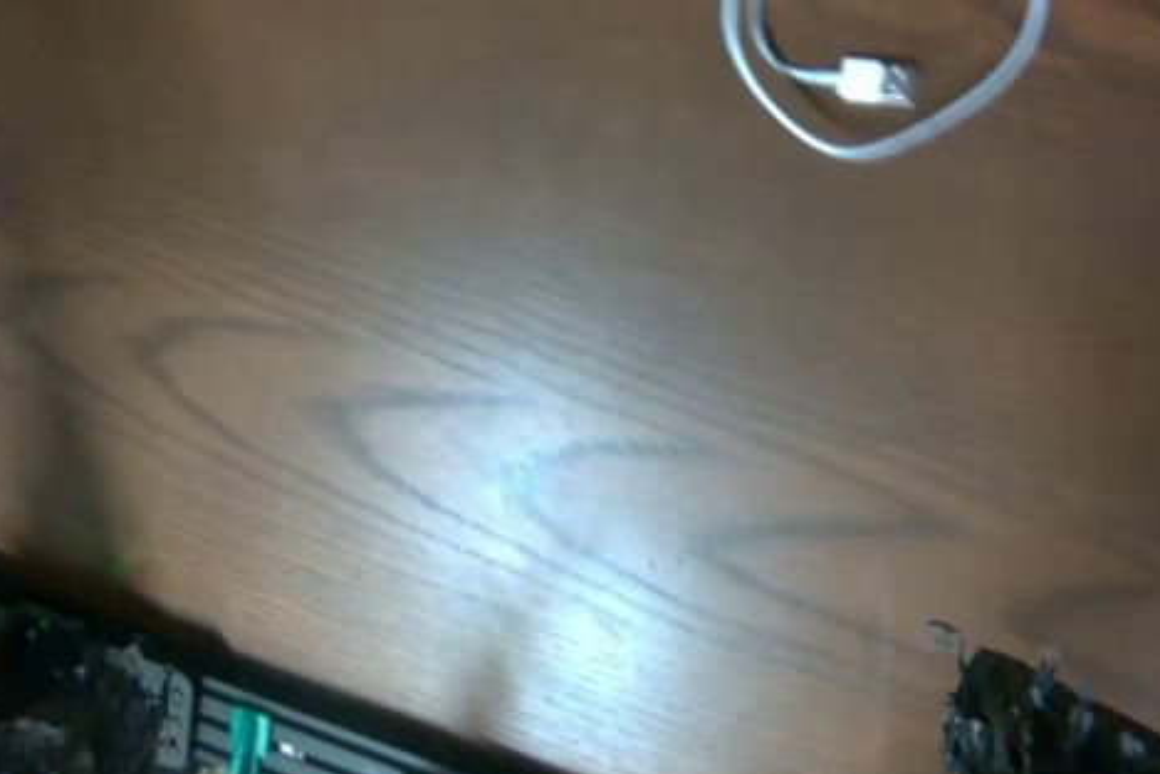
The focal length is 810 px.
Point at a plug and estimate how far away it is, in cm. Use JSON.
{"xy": [876, 82], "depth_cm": 30.1}
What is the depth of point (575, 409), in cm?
37.2
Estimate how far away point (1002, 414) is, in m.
0.328
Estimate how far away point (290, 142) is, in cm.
36.5
